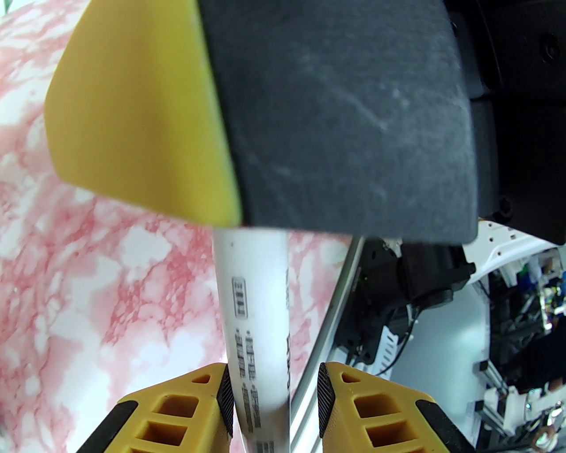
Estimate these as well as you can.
(1) What depth would a depth sensor at the camera report for the white pen barrel seen at (258, 319) in mm? No need to be exact.
Solution: 61 millimeters
(2) The spot at (300, 292) is how far from the camera in mm? No need to be exact.
Solution: 326 millimeters
(3) Could you figure out which of the spot at (431, 80) and the spot at (378, 356) is farther away?
Solution: the spot at (378, 356)
(4) camera to the spot at (125, 376) distance pls
Use mm. No need to be exact.
Solution: 190 millimeters
(5) Distance from camera: which is greater, the spot at (475, 79) or the spot at (201, 377)?
Solution: the spot at (201, 377)
(6) What distance is there between the spot at (431, 80) and the white pen barrel seen at (258, 319) in mm? No need to be exact.
Solution: 54 millimeters
